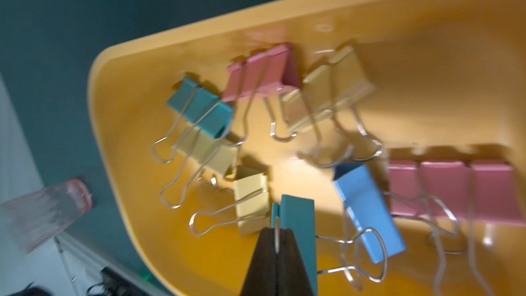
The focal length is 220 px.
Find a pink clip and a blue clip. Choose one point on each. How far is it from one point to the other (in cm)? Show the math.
Pink clip: pixel (279, 78), depth ≈ 12.9 cm
Blue clip: pixel (361, 195), depth ≈ 12.9 cm
Offset in the image plane ≈ 7.9 cm
Depth offset = 12.9 - 12.9 = 0.0 cm
Total distance = √(offset in the image plane² + depth offset²) = √(7.9² + 0.0²) = 7.9 cm
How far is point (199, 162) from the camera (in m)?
0.178
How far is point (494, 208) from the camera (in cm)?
10.2
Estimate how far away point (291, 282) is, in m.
0.067
